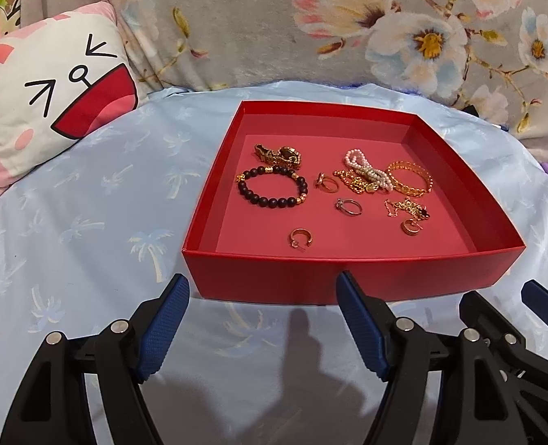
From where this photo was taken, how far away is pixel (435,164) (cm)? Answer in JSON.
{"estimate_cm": 25.1}

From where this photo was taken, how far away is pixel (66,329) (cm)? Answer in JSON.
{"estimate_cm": 11.9}

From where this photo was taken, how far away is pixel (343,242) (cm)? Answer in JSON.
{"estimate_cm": 19.1}

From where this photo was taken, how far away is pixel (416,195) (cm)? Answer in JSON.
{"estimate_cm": 23.1}

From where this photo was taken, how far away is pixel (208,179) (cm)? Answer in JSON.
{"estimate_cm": 16.3}

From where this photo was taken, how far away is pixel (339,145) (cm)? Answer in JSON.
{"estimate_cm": 29.9}

